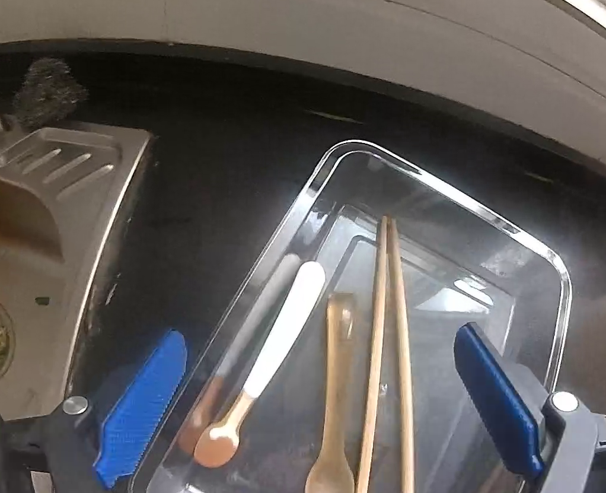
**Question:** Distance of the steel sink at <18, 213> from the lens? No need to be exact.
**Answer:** 23 cm

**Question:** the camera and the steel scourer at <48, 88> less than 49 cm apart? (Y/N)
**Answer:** Y

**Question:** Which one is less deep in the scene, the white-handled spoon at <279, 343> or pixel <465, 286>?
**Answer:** the white-handled spoon at <279, 343>

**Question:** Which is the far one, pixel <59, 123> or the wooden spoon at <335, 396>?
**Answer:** pixel <59, 123>

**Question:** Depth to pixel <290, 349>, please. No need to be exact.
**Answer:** 22 cm

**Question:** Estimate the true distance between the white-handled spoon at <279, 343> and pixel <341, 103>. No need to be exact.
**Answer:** 20 cm

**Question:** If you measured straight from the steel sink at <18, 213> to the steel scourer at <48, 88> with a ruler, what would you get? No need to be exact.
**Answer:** 11 cm

